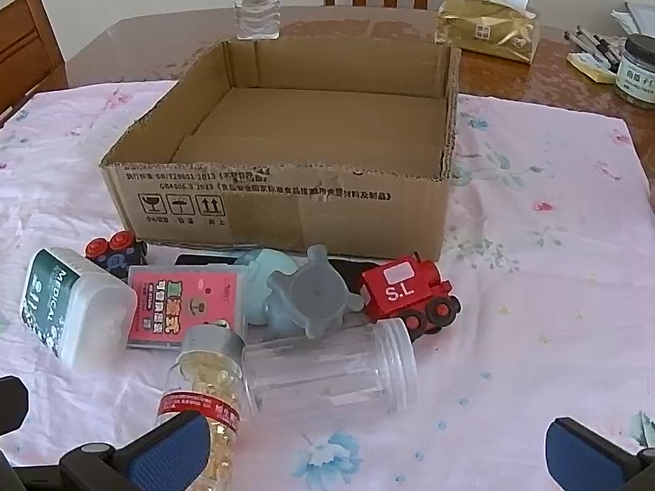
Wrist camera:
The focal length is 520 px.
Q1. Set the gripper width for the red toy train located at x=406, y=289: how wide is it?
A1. Around 5.6 centimetres across.

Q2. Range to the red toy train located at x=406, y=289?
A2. 31.5 centimetres from the camera.

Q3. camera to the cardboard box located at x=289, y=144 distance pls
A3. That's 45.4 centimetres.

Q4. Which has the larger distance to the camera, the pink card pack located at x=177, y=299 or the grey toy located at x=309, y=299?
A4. The more distant is the pink card pack.

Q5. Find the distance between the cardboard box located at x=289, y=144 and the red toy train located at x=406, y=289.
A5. The distance is about 21.6 centimetres.

